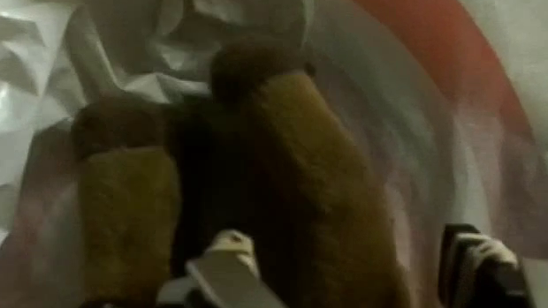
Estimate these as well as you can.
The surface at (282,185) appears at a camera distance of 17.1 centimetres.
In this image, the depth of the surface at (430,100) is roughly 23.0 centimetres.
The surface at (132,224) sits 16.1 centimetres from the camera.
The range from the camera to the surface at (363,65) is 23.3 centimetres.
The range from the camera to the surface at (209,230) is 17.9 centimetres.
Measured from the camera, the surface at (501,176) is 22.5 centimetres away.
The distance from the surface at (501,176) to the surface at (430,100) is 3.5 centimetres.
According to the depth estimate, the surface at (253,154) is 17.7 centimetres from the camera.
